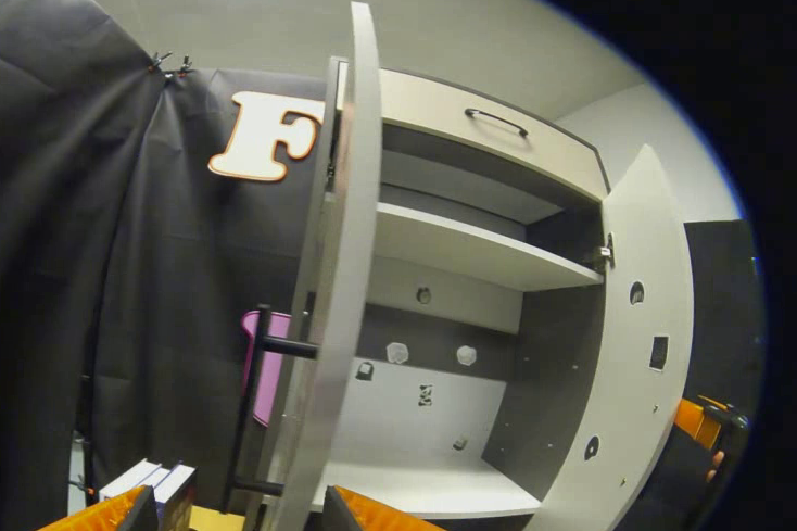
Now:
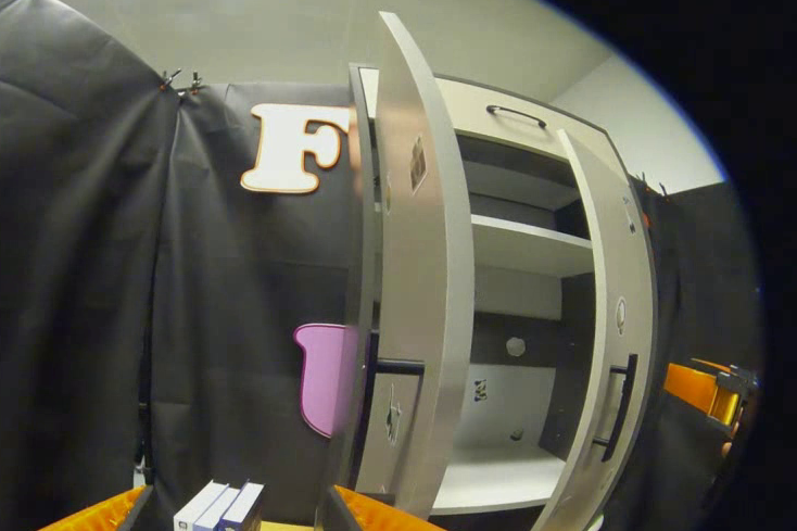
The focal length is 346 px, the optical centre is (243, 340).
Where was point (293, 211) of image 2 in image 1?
[257, 198]
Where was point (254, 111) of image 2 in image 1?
[235, 97]
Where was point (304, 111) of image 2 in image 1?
[284, 101]
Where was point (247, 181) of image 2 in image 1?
[214, 165]
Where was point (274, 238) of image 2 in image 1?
[235, 223]
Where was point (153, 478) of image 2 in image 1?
[92, 452]
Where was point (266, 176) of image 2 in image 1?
[234, 161]
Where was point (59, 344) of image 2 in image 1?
[7, 311]
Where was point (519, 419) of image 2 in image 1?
[464, 429]
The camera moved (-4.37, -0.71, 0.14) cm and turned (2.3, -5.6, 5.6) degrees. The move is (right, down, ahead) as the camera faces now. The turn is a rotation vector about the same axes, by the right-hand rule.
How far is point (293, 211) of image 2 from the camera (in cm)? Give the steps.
In image 1: (257, 198)
Lens distortion: too large to triangulate
Estimated depth ≈ 70.2 cm
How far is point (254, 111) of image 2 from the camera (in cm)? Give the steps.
In image 1: (235, 97)
Lens distortion: too large to triangulate
Estimated depth ≈ 69.2 cm
